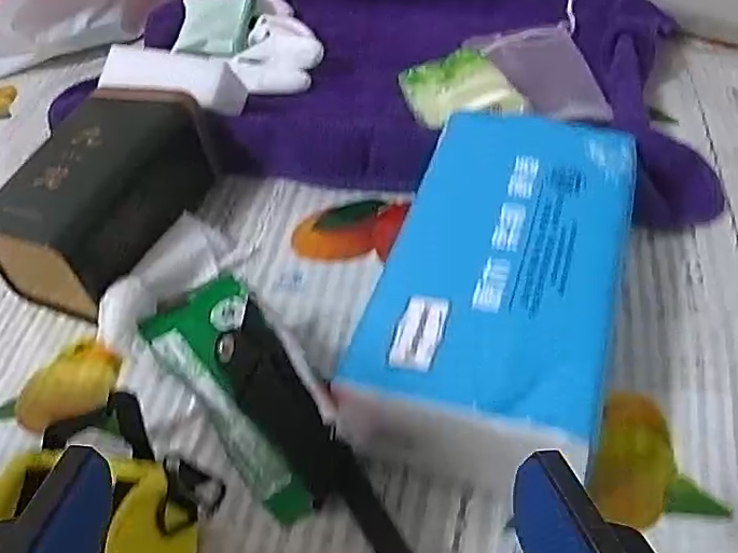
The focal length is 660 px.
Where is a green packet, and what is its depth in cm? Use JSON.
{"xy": [182, 336], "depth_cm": 30.6}
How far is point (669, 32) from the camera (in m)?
0.412
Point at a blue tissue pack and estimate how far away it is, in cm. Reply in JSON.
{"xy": [475, 361], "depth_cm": 20.6}
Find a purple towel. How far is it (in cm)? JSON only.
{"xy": [350, 133], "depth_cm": 33.5}
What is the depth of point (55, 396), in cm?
30.4
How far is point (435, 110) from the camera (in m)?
0.343
